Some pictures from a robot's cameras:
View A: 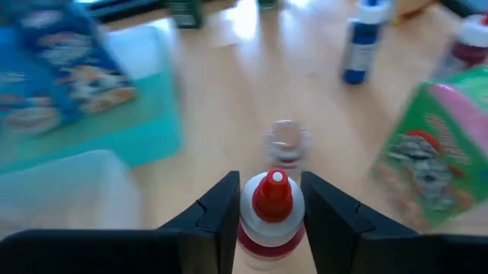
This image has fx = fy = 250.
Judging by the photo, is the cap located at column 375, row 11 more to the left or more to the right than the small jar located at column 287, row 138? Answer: right
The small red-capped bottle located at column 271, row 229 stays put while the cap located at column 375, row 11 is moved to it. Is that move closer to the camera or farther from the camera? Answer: closer
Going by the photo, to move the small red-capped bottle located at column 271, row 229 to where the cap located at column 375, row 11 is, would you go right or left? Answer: right
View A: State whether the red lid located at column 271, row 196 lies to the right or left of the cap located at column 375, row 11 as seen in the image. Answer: left
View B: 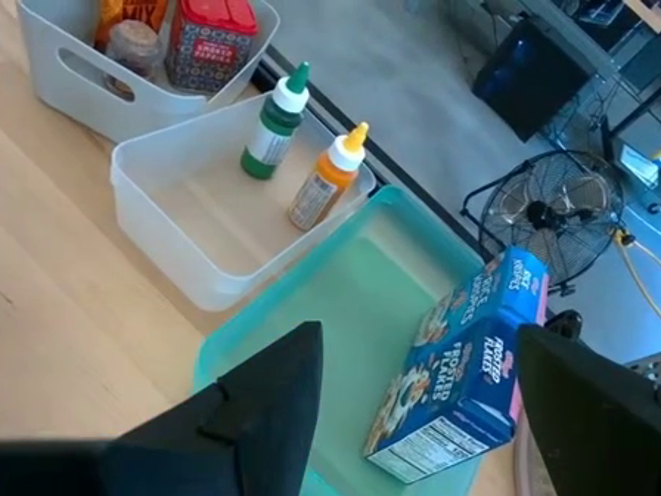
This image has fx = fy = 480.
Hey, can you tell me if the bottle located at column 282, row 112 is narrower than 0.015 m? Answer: no
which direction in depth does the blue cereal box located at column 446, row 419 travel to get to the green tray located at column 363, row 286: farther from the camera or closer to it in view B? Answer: farther
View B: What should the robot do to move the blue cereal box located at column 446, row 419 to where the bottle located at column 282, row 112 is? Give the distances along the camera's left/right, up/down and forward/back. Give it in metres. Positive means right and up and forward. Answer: (-0.121, 0.218, 0.114)
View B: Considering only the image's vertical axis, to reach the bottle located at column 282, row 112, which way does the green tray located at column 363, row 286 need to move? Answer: up
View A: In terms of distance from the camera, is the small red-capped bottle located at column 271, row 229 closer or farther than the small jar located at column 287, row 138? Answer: closer
